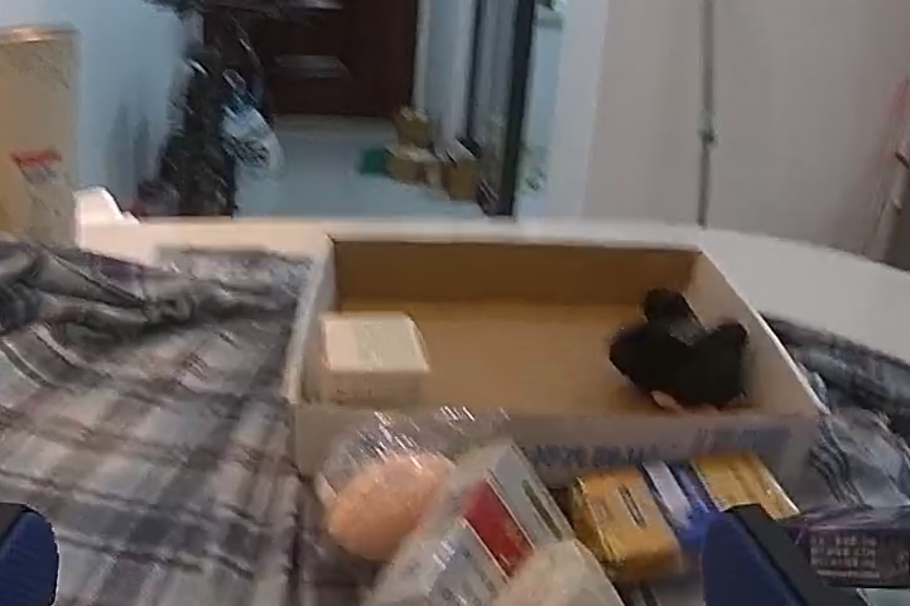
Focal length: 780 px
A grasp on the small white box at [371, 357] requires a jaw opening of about 44 millimeters.
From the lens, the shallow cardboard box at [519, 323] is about 454 millimeters away.
